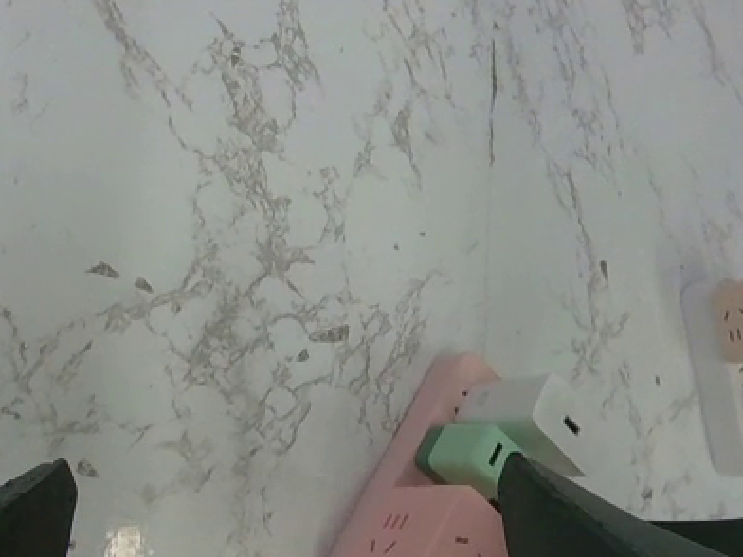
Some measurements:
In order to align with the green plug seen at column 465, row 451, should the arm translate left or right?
Right

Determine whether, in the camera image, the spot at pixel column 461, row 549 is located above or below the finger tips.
Below

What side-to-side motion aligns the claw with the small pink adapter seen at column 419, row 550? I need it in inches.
Right: 2.2 inches

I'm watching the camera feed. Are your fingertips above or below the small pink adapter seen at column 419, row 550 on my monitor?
Above

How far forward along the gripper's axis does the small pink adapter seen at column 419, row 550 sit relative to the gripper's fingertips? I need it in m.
0.069 metres

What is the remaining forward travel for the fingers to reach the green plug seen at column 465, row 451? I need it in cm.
13.1 centimetres

